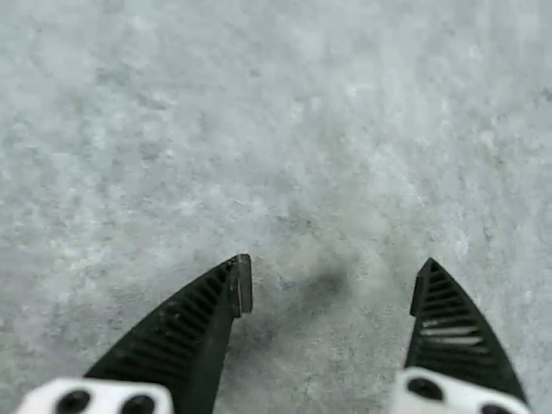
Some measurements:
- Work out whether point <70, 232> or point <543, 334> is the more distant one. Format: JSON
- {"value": "point <543, 334>"}
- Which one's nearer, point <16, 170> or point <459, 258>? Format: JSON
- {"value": "point <16, 170>"}
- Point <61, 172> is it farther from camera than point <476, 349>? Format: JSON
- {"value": true}
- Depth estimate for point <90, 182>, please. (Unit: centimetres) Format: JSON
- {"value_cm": 12.3}
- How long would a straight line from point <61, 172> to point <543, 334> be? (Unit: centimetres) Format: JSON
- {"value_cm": 19.5}
